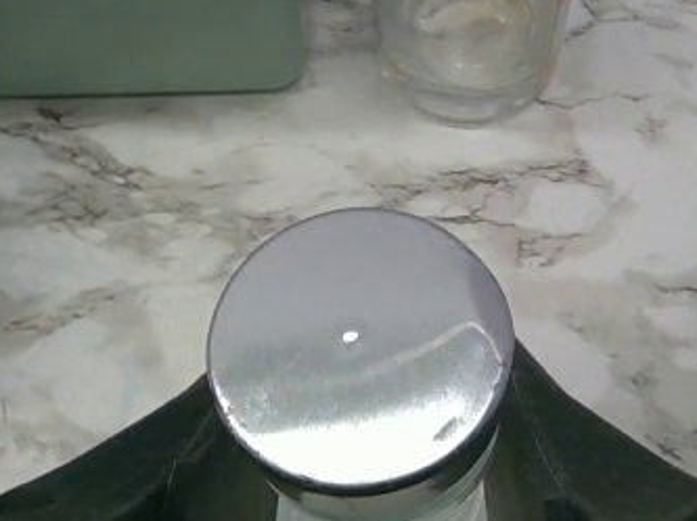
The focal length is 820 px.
<question>Guess how far the point at x=178, y=139 is from the lens. [inches]</question>
<answer>approximately 15.5 inches</answer>
<question>Tell me the distance from the viewpoint to the point at x=149, y=40. [inches]</question>
<answer>approximately 13.9 inches</answer>
<question>The point at x=549, y=15 is it farther from camera than the point at x=448, y=432? Yes or no?</question>
<answer>yes</answer>
<question>The point at x=398, y=350 vs the point at x=137, y=296, which is nearer the lens?</question>
<answer>the point at x=398, y=350</answer>
<question>In this picture, how far from the camera is the point at x=390, y=34 (inches)?</question>
<answer>approximately 13.9 inches</answer>
<question>I want to know how far the point at x=398, y=350 is from the point at x=178, y=139. [inches]</question>
<answer>approximately 12.9 inches</answer>
<question>Q: distance between the point at x=149, y=40 and the point at x=390, y=34 (inches)?</question>
<answer>approximately 4.0 inches</answer>
